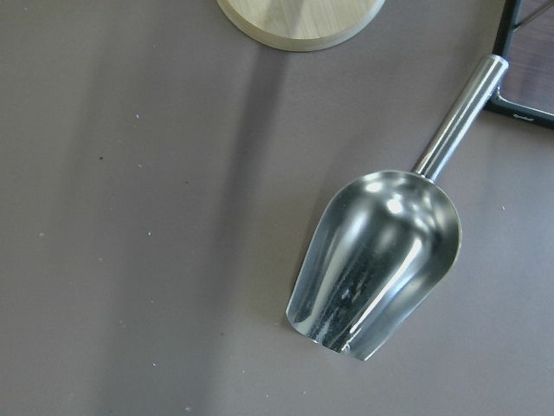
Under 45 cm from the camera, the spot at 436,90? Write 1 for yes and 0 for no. 1
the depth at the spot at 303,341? 31.9 cm
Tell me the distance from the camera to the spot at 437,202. 27.8 cm
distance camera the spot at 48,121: 31.7 cm
